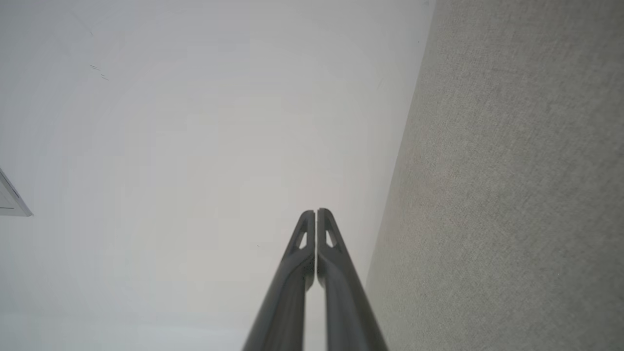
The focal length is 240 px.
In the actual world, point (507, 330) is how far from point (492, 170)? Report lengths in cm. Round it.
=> 12 centimeters
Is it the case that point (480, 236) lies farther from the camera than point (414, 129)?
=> no
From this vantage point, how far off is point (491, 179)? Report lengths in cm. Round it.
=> 18 centimeters
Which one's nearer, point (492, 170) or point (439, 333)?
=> point (492, 170)
